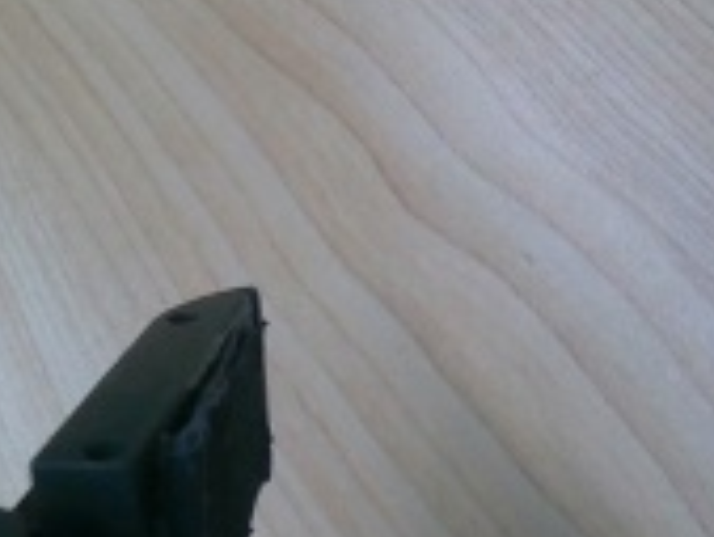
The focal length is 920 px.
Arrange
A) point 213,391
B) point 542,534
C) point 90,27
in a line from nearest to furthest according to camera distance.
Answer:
1. point 213,391
2. point 542,534
3. point 90,27

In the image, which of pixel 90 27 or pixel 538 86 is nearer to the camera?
pixel 538 86

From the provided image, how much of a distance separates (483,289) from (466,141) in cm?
3.1

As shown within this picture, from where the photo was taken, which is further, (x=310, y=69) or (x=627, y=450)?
(x=310, y=69)

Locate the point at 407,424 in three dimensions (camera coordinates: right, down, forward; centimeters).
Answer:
(0.9, 2.6, 15.1)

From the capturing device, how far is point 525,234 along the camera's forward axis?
6.38 inches

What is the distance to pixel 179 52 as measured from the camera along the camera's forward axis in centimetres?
19.3

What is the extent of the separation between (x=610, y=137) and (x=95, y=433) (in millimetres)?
122

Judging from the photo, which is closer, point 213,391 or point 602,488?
point 213,391

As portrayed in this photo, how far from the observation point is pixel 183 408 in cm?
7.8

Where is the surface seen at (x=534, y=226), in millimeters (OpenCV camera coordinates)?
(32, -8, 163)

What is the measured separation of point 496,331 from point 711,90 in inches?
2.51

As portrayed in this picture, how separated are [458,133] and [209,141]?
1.90 inches

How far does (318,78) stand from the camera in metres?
0.184

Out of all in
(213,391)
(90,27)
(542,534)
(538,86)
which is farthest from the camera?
(90,27)

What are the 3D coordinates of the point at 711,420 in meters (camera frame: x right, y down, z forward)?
(0.058, 0.025, 0.143)

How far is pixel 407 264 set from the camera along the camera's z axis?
0.163m

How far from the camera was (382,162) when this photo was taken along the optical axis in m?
0.173

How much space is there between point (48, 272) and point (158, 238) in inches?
0.82

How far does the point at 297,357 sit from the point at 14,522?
91 millimetres

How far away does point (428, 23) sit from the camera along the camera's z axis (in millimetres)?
186

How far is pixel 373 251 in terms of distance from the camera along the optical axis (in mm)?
166

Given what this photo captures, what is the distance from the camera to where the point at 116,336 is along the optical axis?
0.167 meters
